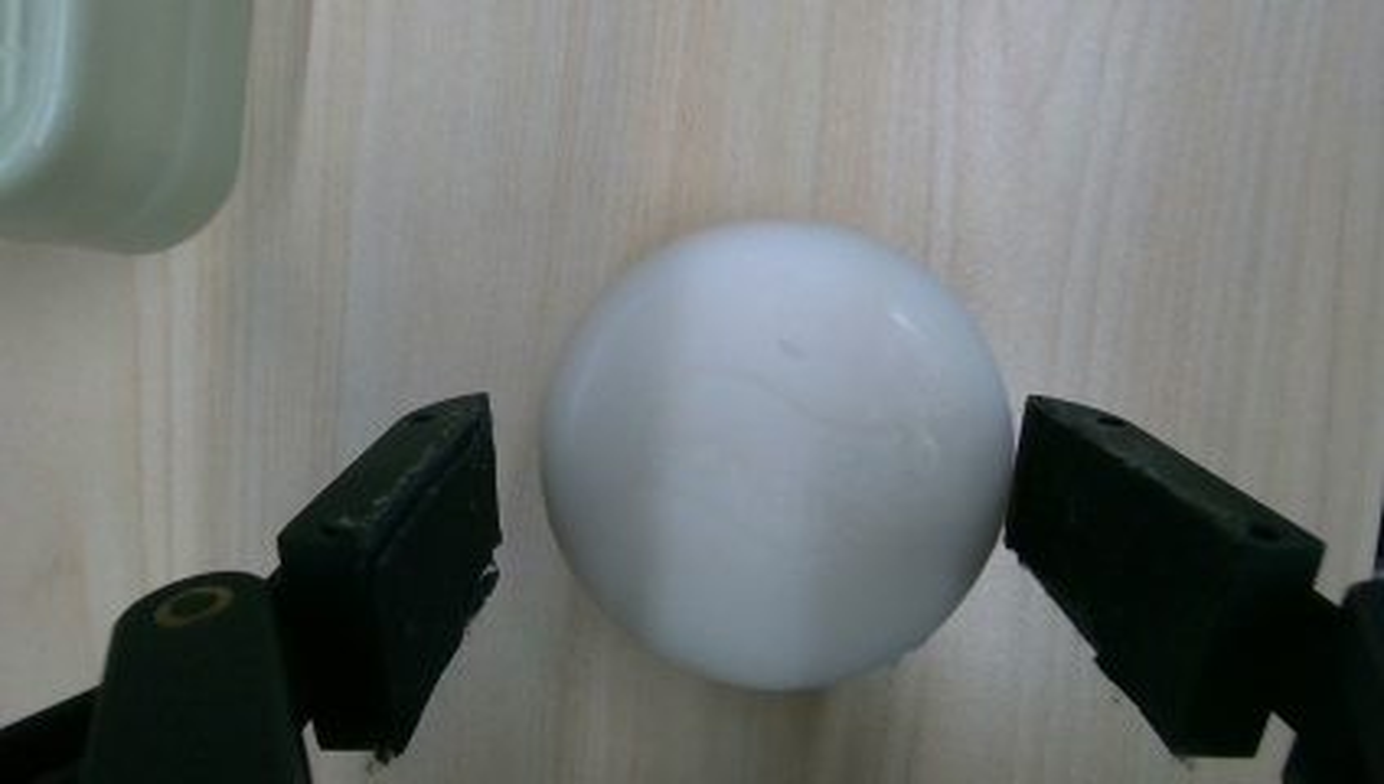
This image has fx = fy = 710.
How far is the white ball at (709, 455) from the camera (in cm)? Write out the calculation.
True size ≈ 6.2 cm
Opposite edges: (543, 455), (1010, 455)
Size in the image = 1010 - 543 = 467 px
Distance = focal length · true size / size in the image = 710 · 6.2 / 467 = 9.4 cm
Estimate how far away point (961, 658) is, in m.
0.13
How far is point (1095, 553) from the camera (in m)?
0.08
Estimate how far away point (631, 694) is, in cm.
13.1
